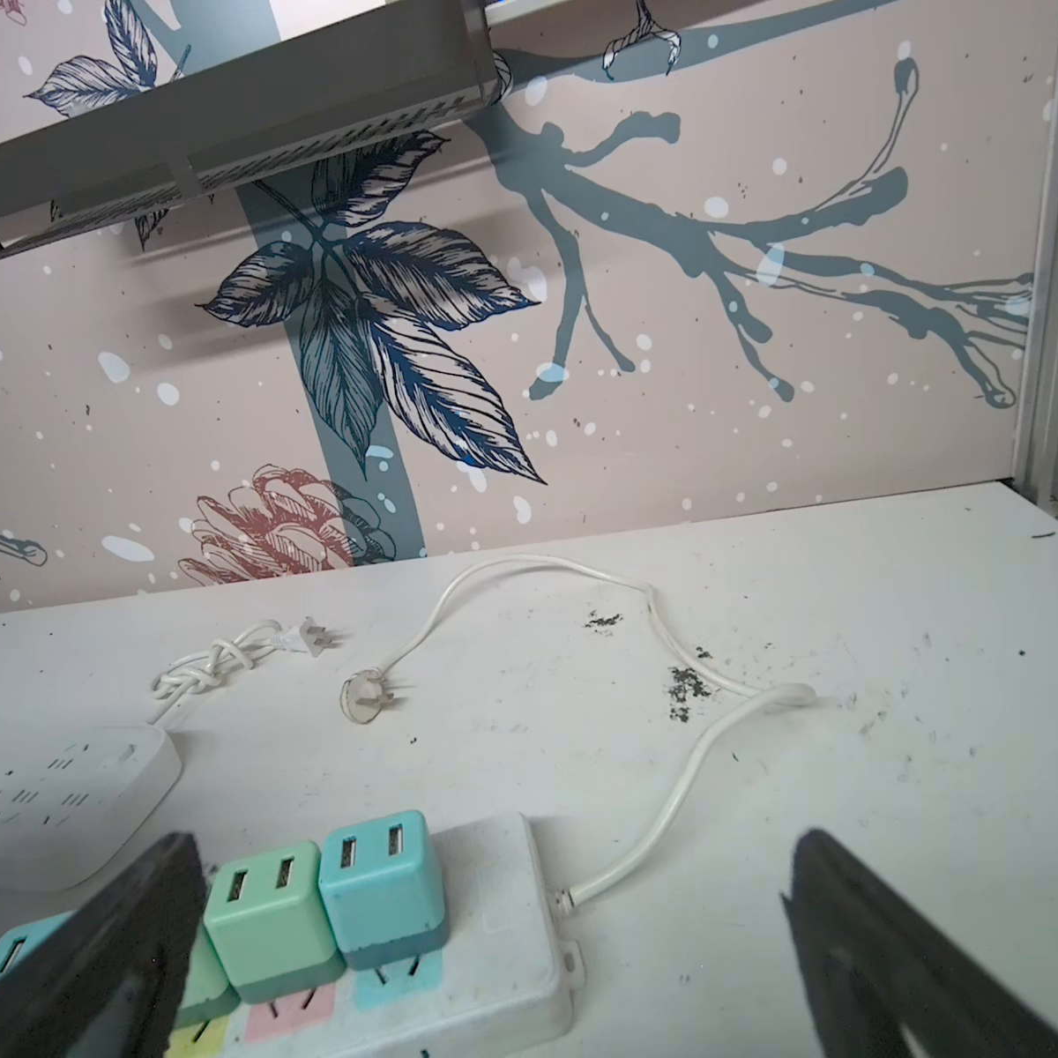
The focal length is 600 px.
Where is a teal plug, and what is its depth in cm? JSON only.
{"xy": [383, 883], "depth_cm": 21.5}
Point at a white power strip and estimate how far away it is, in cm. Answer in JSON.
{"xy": [83, 791], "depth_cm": 36.3}
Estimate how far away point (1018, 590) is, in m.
0.38
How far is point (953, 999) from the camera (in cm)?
6.2
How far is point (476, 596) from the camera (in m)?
0.52
